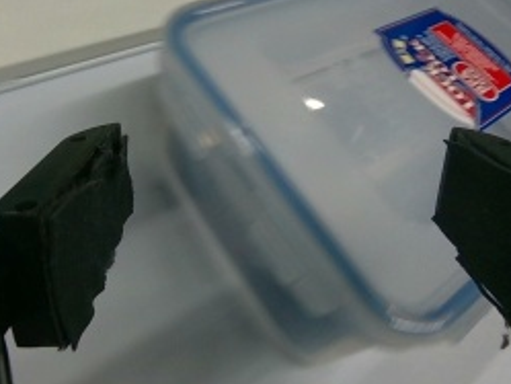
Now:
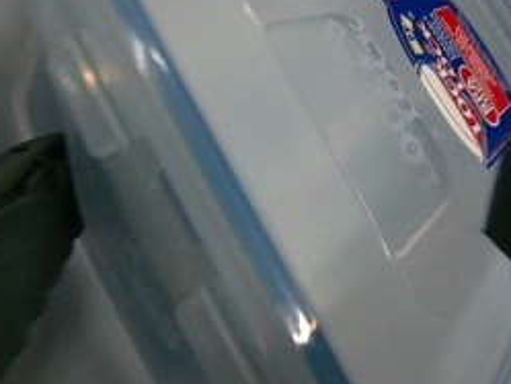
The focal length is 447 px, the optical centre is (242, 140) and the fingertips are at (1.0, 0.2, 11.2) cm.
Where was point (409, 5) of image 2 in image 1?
[404, 30]
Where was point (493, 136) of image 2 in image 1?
[488, 108]
